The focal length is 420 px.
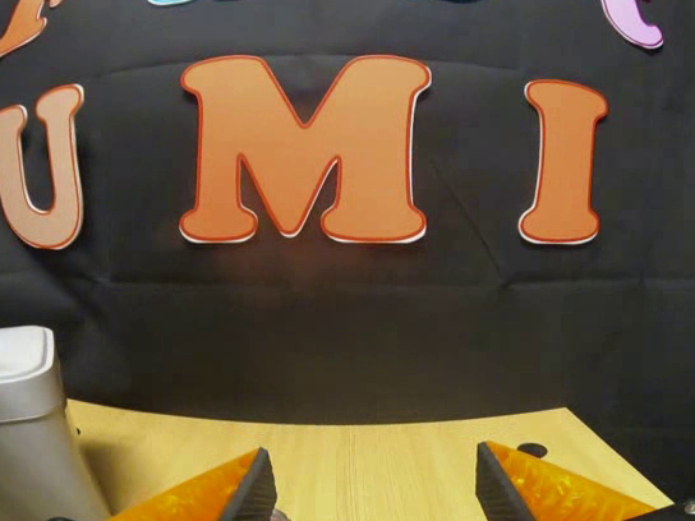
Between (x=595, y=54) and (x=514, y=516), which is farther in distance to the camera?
(x=595, y=54)

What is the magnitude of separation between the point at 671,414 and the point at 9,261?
143.7 cm

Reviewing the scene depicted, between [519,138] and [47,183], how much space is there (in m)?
0.767

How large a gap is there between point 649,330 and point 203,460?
832mm

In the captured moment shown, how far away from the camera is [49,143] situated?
529 mm

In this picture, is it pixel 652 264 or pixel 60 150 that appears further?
pixel 652 264

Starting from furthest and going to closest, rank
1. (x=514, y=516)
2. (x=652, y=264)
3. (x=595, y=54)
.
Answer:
1. (x=652, y=264)
2. (x=595, y=54)
3. (x=514, y=516)

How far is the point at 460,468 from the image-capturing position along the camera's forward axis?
530mm

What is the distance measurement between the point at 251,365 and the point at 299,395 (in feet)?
0.328

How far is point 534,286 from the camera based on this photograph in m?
0.599

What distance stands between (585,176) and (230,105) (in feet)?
1.797

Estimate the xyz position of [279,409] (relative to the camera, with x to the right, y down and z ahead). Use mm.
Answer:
(-120, 292, 661)

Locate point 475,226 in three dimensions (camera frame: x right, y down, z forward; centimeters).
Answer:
(18.7, -5.7, 57.4)

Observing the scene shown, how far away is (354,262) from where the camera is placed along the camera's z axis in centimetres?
58.8

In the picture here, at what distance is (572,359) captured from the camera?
633 mm

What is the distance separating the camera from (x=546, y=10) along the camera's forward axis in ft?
1.615

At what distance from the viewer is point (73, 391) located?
0.663m

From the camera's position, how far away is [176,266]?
23.24 inches

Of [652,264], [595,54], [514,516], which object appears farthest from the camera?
[652,264]

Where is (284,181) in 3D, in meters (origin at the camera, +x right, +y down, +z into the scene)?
(-0.088, -0.123, 0.554)

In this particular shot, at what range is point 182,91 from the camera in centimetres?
52.9

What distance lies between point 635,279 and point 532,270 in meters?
0.219
